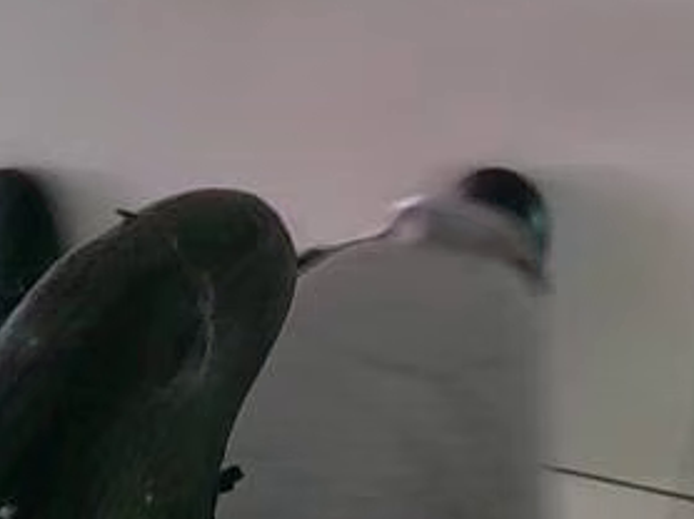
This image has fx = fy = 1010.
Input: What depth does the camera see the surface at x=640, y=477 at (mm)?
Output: It's about 671 mm away.
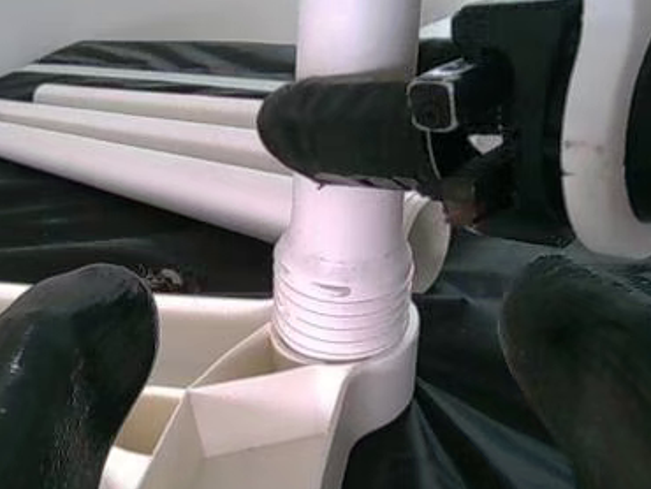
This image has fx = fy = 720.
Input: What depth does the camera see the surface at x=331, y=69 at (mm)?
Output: It's about 212 mm away.
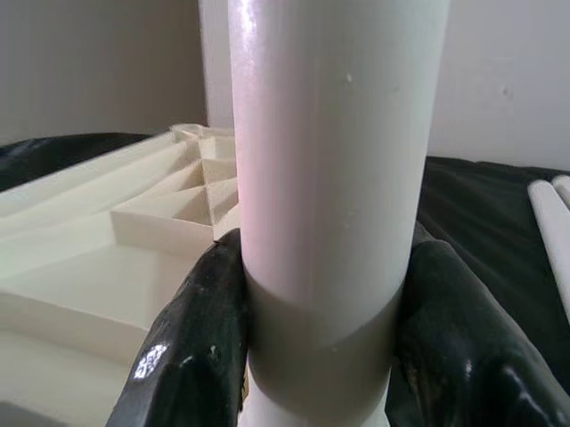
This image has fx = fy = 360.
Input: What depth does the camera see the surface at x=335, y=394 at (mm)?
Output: It's about 74 mm away.
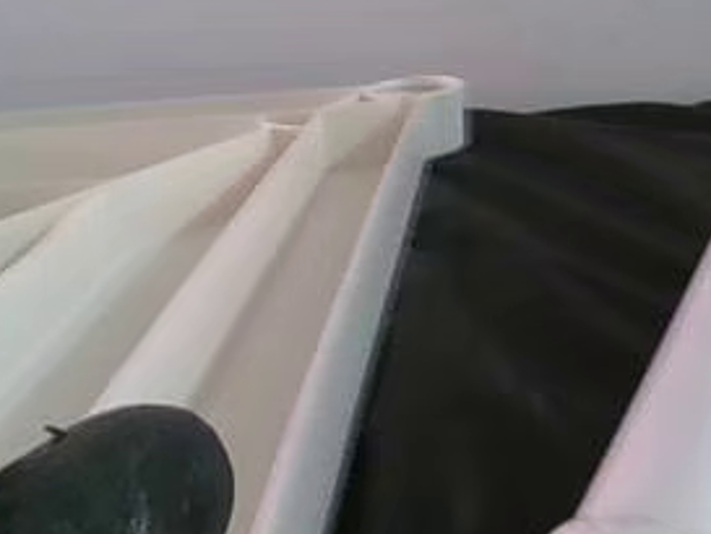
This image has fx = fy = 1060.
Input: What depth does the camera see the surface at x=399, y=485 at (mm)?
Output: It's about 247 mm away.
